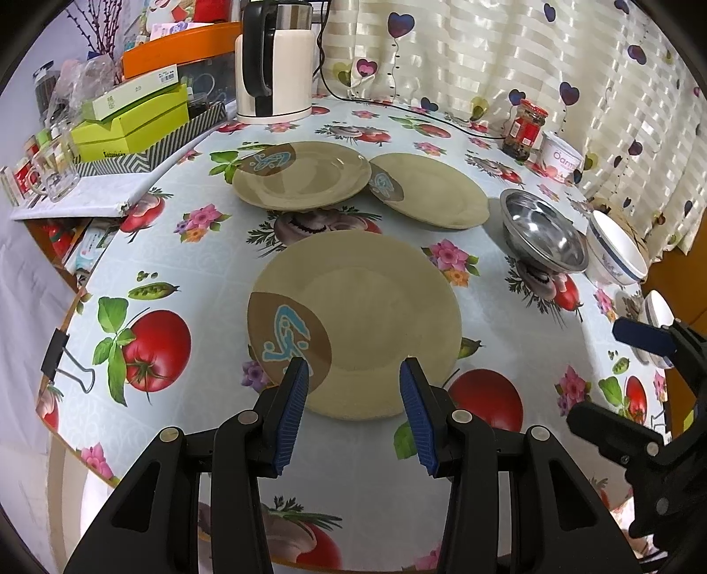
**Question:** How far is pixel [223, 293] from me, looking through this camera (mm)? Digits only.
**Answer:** 194

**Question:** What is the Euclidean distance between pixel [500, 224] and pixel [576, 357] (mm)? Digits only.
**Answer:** 179

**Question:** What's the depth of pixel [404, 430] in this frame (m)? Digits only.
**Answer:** 0.15

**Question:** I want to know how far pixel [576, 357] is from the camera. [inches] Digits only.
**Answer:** 8

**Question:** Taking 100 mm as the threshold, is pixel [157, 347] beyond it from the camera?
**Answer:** yes

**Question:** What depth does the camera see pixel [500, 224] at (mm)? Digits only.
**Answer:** 285

